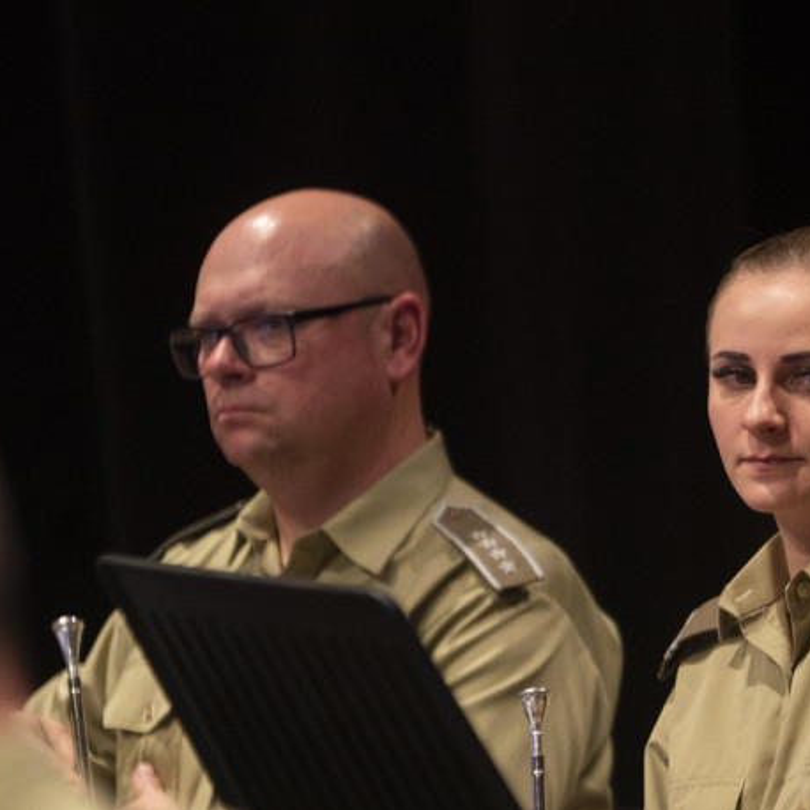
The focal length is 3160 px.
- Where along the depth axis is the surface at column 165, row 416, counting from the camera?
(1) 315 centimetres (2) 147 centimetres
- 1
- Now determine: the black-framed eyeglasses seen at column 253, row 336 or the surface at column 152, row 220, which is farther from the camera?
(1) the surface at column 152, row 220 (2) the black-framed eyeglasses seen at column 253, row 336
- 1
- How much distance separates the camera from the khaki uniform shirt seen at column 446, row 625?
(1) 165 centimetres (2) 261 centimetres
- 2
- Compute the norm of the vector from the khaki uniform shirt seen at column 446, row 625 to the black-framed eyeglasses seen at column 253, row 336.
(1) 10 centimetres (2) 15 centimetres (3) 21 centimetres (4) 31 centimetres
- 4
